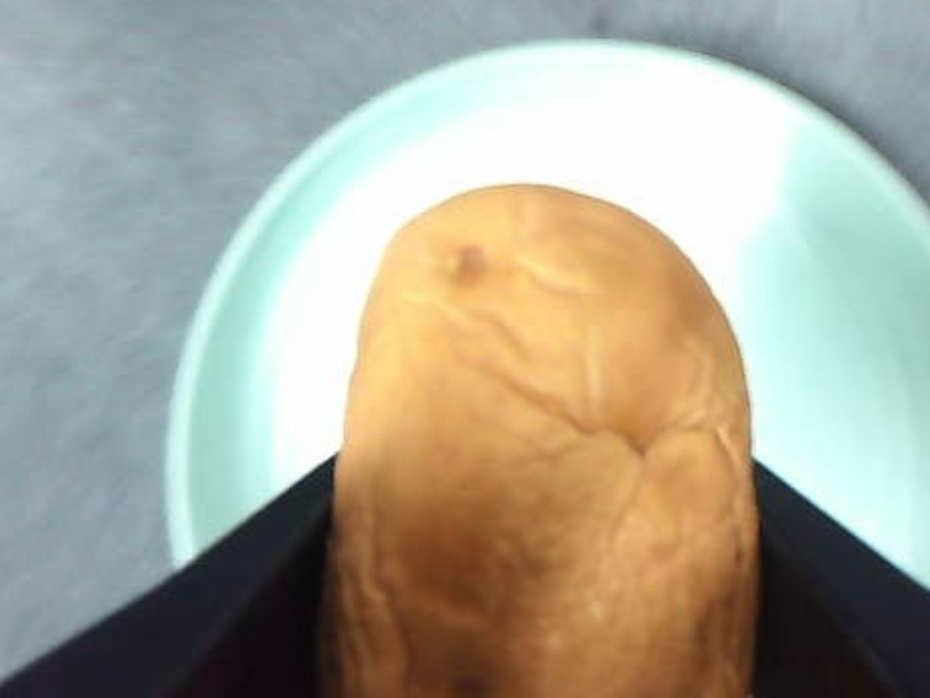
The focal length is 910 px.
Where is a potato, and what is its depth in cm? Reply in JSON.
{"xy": [544, 553], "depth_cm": 8.7}
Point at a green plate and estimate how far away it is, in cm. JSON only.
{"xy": [882, 387], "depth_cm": 22.5}
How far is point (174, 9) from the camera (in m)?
0.282
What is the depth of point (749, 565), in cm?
9.6
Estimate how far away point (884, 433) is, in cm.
22.5
